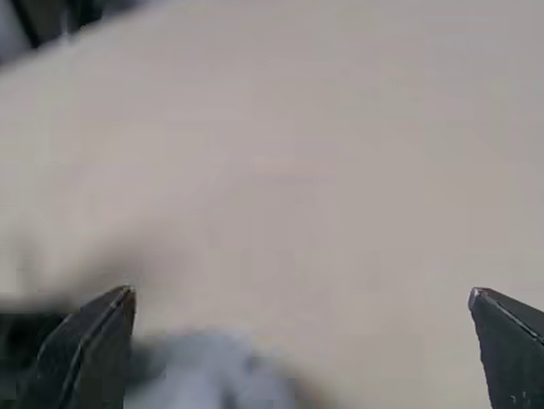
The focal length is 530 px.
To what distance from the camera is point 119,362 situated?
0.090 m

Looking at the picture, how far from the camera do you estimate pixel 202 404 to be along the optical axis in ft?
0.443

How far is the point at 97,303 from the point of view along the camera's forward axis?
9.3 centimetres

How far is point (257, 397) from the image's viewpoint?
0.139 meters

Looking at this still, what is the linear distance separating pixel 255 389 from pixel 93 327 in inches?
2.79

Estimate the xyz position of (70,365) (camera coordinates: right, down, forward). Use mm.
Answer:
(-28, 23, 72)

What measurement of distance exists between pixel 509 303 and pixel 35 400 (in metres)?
0.078

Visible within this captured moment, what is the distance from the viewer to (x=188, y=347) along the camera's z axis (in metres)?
0.153

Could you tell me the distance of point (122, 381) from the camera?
91mm

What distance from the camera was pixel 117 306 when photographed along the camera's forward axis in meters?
0.093

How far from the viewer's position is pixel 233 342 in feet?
0.512

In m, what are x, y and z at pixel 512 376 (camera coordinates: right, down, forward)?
(0.038, 0.027, 0.084)

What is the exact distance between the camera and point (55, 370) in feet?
0.234

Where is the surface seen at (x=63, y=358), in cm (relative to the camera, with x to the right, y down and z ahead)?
(-3.0, 2.2, 7.3)
